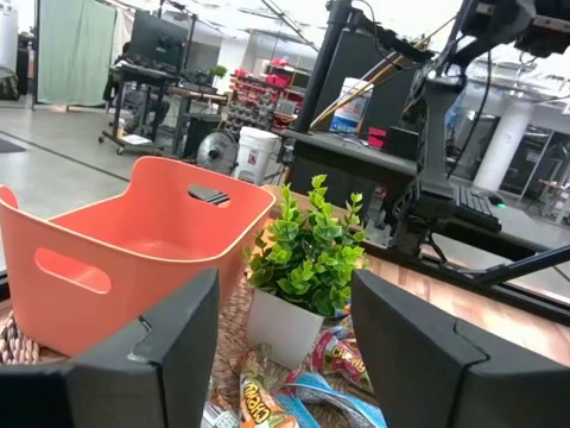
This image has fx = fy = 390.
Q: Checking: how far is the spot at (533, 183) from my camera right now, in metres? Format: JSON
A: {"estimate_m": 4.071}
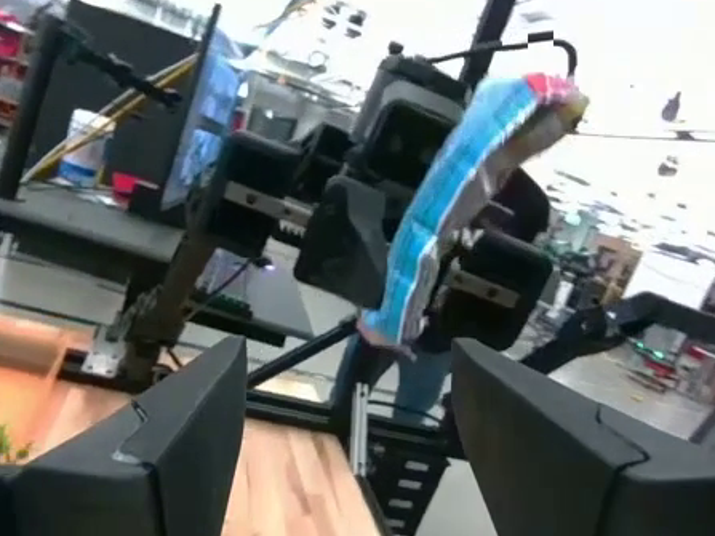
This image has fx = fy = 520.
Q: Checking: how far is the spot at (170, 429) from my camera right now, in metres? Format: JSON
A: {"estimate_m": 0.063}
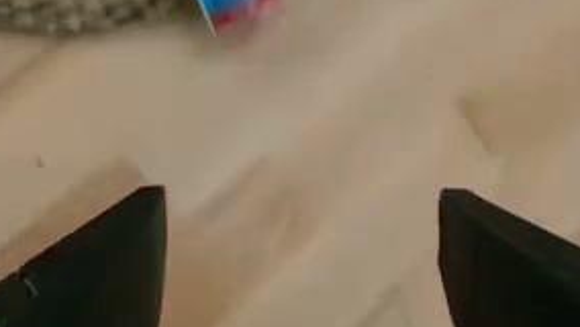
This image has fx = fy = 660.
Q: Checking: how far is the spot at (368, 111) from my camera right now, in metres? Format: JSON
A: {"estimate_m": 0.329}
